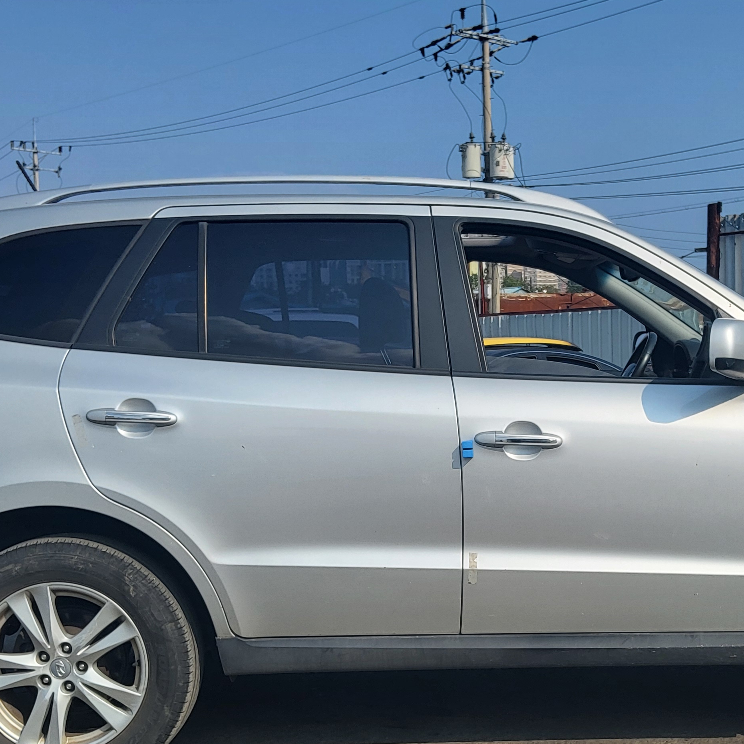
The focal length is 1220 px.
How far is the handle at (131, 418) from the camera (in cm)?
336.5
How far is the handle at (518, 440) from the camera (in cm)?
338.4
